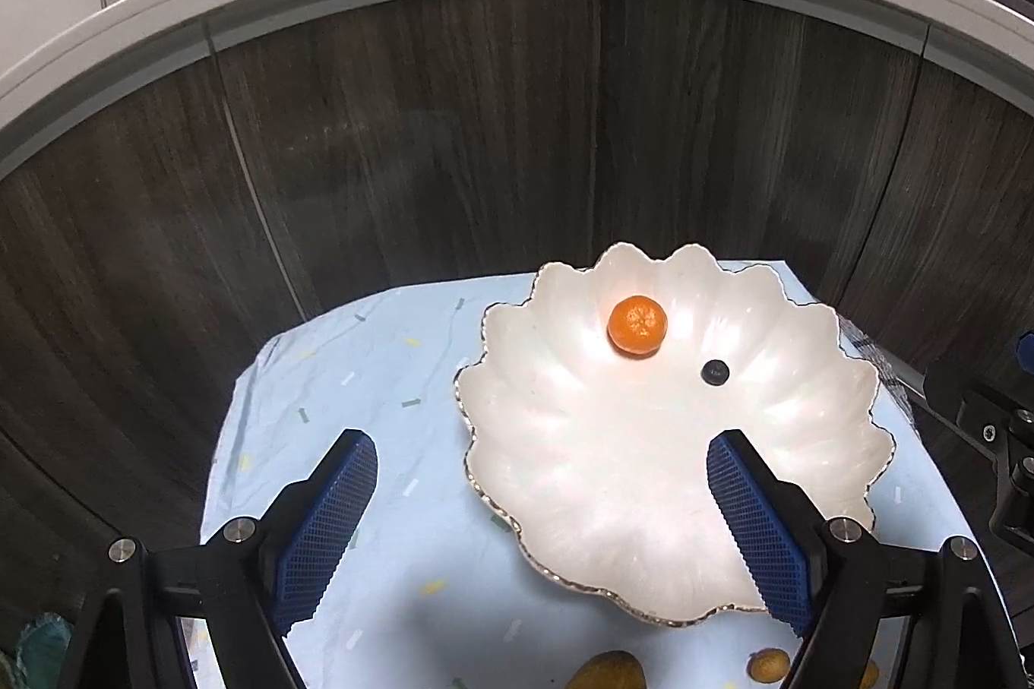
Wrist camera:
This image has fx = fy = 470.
Is more or less of the blueberry found on the photo's left half than on its right half? Answer in JSON. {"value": "less"}
Which half of the photo should I crop off to remove the blueberry, left or right? Answer in JSON. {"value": "right"}
If you stood behind the camera looking the way it points, which hand would be on the side of the blue cloth at (335, 400): right or left? Answer in JSON. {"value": "left"}
Would the part of the blue cloth at (335, 400) survive a crop that discards the left half of the image? Answer in JSON. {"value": "no"}
